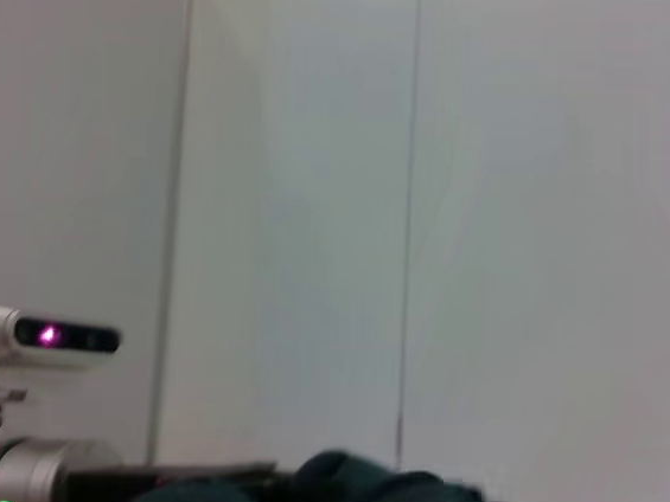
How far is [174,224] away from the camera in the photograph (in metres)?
1.444

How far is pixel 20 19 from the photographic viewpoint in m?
1.372

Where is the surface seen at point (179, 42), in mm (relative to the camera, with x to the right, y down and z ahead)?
(-317, -427, 1479)

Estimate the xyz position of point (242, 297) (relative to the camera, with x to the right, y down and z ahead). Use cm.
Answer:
(-14.8, 7.5, 114.7)

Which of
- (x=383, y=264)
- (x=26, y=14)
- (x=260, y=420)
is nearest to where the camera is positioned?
(x=383, y=264)

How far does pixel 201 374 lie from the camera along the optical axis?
127.6cm

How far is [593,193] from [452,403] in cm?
25.5

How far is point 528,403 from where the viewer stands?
652 mm

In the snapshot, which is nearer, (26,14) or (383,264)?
(383,264)

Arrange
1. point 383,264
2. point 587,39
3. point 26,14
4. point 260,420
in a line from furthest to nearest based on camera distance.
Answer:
point 26,14 > point 260,420 > point 383,264 > point 587,39

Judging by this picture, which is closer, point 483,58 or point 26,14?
point 483,58

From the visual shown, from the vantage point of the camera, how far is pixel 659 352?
55.3cm

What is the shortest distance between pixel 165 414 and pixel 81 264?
33.9 cm

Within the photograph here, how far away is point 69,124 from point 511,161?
3.297 ft

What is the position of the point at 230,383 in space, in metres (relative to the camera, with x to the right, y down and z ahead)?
(-0.169, 0.215, 1.164)

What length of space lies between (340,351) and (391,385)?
0.354 feet

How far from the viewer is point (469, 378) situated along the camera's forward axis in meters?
0.714

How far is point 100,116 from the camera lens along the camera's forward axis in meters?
1.428

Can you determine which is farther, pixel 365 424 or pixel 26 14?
pixel 26 14

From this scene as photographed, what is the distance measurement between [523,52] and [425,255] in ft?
0.754

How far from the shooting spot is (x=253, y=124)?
45.44 inches

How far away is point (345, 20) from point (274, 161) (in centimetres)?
24.3

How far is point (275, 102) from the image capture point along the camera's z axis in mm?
1094
